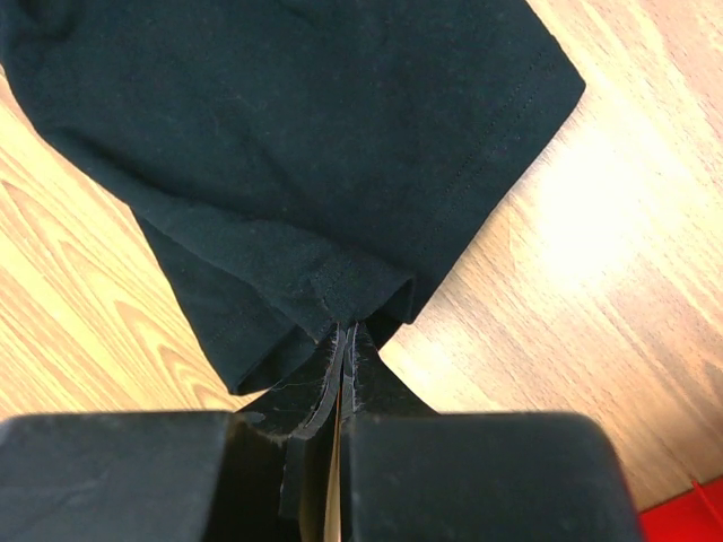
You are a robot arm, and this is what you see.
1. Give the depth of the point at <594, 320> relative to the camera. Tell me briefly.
0.194 meters, roughly.
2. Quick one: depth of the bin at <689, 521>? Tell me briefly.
About 0.194 meters from the camera.
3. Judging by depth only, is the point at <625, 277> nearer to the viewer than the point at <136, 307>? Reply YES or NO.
YES
